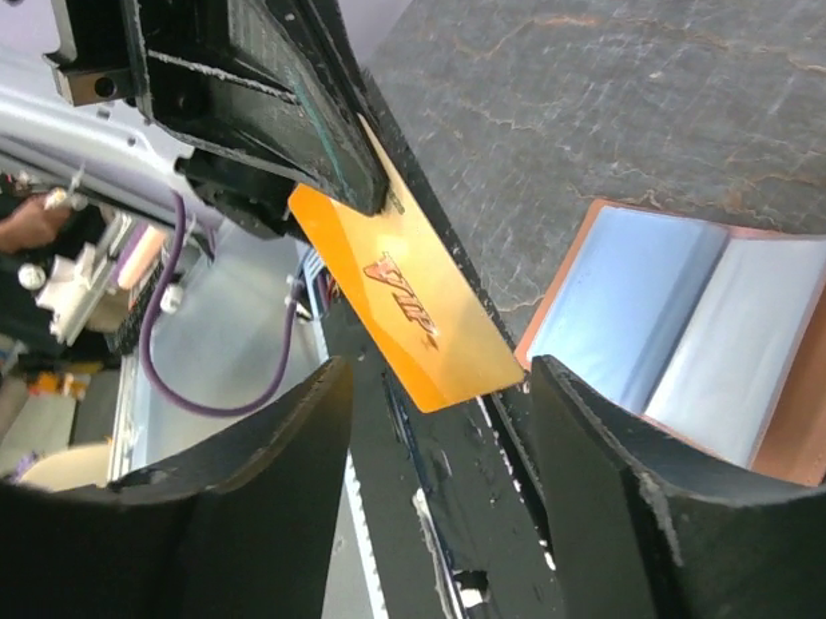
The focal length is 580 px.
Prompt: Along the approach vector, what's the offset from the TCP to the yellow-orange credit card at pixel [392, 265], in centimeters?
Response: 3.5 centimeters.

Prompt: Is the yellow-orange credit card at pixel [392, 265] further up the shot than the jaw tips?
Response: Yes.

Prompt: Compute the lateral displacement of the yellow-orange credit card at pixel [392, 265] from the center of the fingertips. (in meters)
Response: 0.015 meters left.

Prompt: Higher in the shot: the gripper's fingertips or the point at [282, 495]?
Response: The gripper's fingertips.

